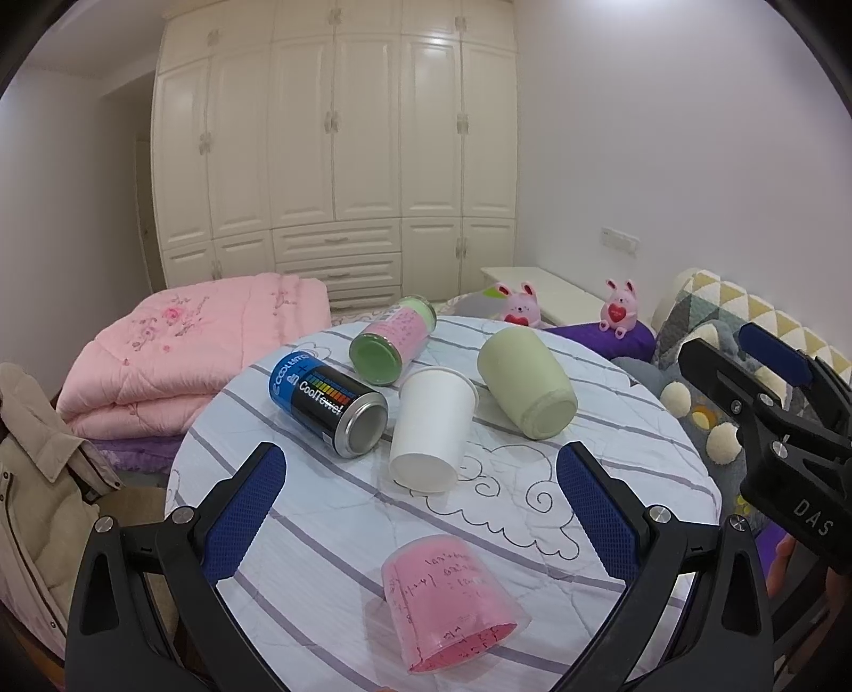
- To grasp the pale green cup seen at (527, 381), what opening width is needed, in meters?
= 0.071
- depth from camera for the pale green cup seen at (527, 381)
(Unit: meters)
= 0.283
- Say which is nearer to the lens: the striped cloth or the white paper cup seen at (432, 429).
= white paper cup
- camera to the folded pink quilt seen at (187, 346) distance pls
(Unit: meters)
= 0.759
